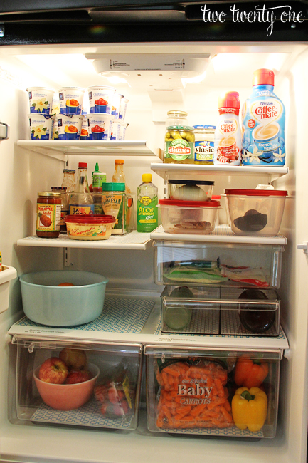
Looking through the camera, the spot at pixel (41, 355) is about 1.52 meters away.
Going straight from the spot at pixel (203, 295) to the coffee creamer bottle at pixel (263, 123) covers 0.52 meters.
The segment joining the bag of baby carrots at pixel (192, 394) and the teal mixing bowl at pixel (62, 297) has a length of 0.46 meters.
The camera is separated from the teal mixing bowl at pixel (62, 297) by 1.46 meters.
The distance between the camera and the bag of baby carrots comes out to 1.43 meters.
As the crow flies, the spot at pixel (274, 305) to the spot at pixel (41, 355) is 0.70 meters.
